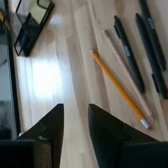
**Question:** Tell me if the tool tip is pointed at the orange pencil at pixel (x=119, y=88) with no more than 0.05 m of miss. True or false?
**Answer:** False

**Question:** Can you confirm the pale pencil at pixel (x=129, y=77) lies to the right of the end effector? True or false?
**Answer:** True

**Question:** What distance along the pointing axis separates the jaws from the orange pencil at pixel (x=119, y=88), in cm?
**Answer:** That'd be 15 cm.

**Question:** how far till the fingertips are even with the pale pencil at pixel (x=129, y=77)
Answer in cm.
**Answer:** 14 cm ahead.

